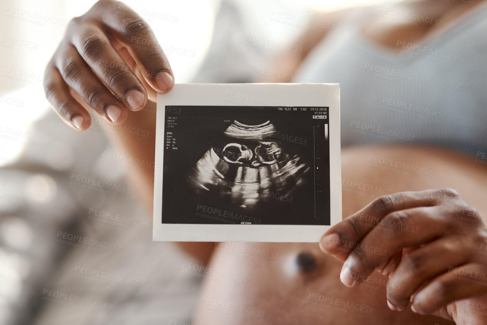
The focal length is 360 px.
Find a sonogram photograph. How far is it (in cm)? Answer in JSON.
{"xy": [245, 166], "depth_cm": 21.7}
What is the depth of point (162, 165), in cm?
21.5
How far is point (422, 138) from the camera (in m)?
0.28
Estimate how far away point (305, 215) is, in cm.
21.4
